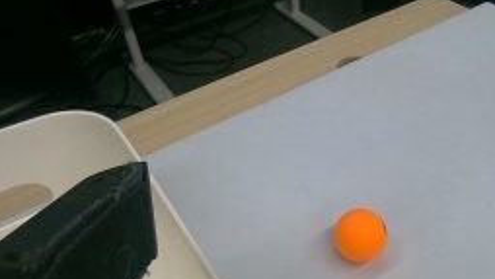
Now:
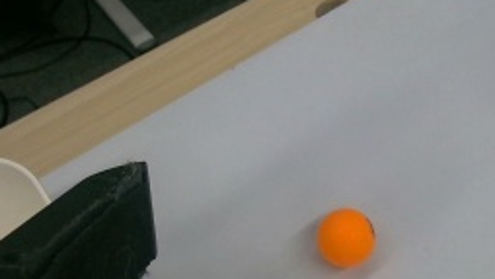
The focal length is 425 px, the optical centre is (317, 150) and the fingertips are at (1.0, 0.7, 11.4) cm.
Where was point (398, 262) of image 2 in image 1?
[409, 263]
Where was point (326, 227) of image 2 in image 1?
[342, 224]
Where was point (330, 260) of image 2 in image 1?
[346, 255]
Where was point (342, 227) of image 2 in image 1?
[357, 224]
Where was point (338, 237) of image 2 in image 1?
[353, 233]
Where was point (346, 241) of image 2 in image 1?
[360, 236]
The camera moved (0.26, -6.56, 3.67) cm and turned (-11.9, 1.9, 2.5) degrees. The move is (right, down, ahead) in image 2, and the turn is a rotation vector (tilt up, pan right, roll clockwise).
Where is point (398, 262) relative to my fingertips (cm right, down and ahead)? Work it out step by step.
In image 1: (409, 263)
Lens distortion: small
With the camera's turn undone = (409, 263) rotated by (11.9, -1.9, -2.5) degrees = (394, 168)
Disparity in y = 168 - 262 = -94 px
Pixels from centre = 168 - 150 = 18 px
Depth = (focal length × move down - pixels from centre × move ahead) / disparity = (425 × (-6.56) - 18 × 3.67) / (-94) = (-2788 - 66.06) / (-94) = -2854.06 / (-94) = 30.4 cm
Right of the camera = (x - centre x) × depth / focal length = (398 - 317) × 30.4 / 425 = 5.8 cm
Down from the camera = (y - centre y) × depth / focal length = (262 - 150) × 30.4 / 425 = 8.0 cm
Offset = (right, down, depth) - fingertips = (5.8, 8.0, 30.4) - (1.0, 0.7, 11.4) = (4.8, 7.3, 19.0) cm
Would closing now pinch that exact spot? no
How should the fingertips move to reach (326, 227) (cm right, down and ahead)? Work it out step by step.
In image 1: (342, 224)
Lens distortion: small
With the camera's turn undone = (342, 224) rotated by (11.9, -1.9, -2.5) degrees = (329, 134)
Disparity in y = 134 - 227 = -93 px
Pixels from centre = 134 - 150 = -16 px
Depth = (focal length × move down - pixels from centre × move ahead) / disparity = (425 × (-6.56) - (-16) × 3.67) / (-93) = (-2788 - (-58.72)) / (-93) = -2729.28 / (-93) = 29.3 cm
Right of the camera = (x - centre x) × depth / focal length = (326 - 317) × 29.3 / 425 = 0.6 cm
Down from the camera = (y - centre y) × depth / focal length = (227 - 150) × 29.3 / 425 = 5.3 cm
Offset = (right, down, depth) - fingertips = (0.6, 5.3, 29.3) - (1.0, 0.7, 11.4) = (-0.4, 4.6, 17.9) cm
Would closing now pinch that exact spot? no
